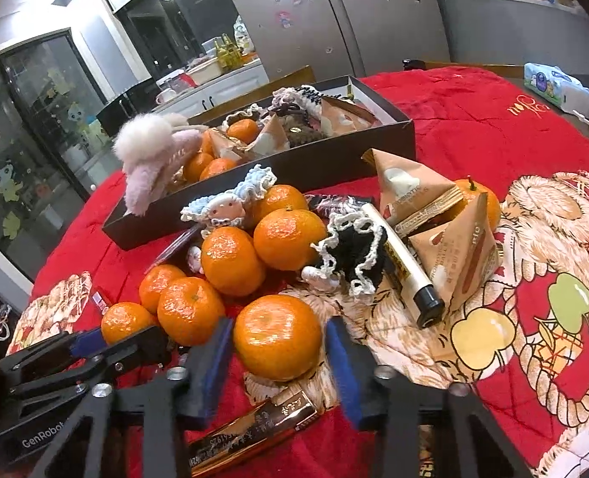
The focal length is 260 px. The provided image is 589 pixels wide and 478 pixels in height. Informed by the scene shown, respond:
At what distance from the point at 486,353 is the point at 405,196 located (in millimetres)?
91

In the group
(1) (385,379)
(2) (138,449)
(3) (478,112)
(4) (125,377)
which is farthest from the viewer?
(3) (478,112)

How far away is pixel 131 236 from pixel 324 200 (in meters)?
0.198

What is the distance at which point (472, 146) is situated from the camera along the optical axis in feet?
0.611

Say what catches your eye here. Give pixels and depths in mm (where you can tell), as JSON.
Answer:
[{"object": "gold bar", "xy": [254, 431], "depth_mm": 87}, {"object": "tissue pack", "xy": [555, 82]}, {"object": "white marker", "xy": [402, 266], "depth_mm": 116}]

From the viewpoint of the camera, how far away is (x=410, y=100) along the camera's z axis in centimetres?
28.5

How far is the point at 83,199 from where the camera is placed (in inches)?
54.69

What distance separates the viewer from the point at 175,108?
4.837 feet

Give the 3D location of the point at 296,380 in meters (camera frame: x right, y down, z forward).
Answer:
(0.002, 0.064, 0.106)

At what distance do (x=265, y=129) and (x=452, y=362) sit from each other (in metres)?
0.196

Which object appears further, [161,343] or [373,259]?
[161,343]

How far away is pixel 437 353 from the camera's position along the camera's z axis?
0.311ft

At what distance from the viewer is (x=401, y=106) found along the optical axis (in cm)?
27.5

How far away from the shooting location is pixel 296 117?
243mm

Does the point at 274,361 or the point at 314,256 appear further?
the point at 314,256

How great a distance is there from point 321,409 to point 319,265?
6.7cm

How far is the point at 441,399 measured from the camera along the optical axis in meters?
0.060

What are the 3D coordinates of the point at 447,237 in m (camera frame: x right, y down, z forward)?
(0.069, -0.002, 0.103)
